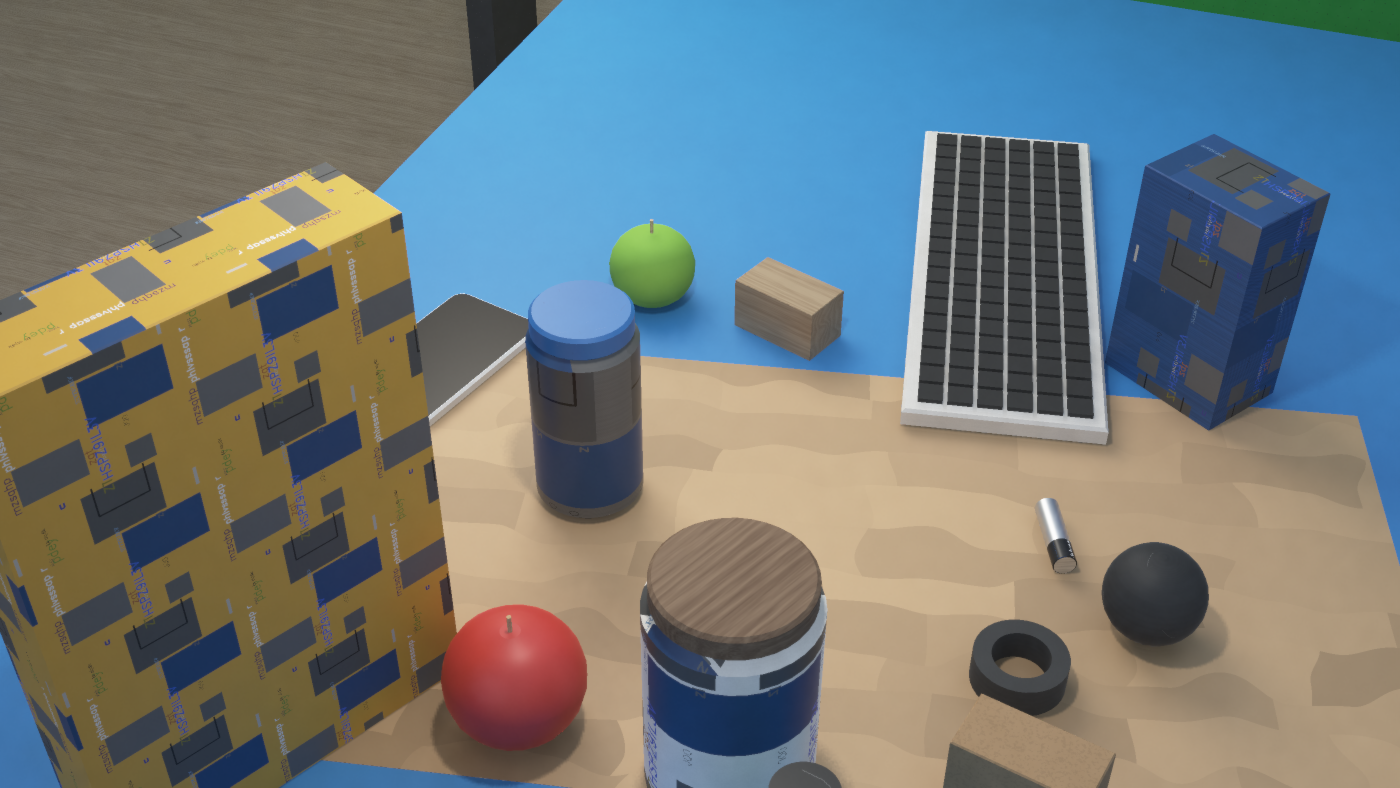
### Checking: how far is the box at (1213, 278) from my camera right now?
0.995m

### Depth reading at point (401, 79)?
2.970m

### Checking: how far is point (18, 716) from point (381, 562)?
0.230m

